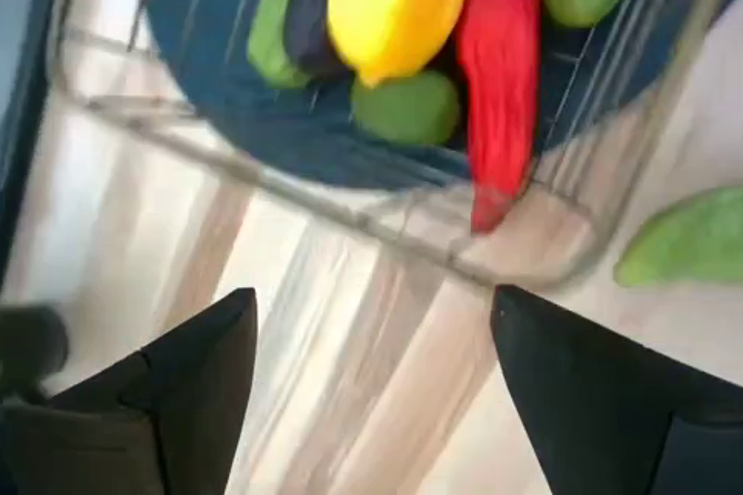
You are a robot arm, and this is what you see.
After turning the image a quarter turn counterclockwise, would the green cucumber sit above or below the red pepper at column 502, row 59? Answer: Above.
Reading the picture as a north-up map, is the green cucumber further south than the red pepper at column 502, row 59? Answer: Yes.
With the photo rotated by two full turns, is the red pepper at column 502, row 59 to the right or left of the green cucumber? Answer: Left.
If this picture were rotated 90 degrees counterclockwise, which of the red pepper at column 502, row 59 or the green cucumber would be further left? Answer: The red pepper.
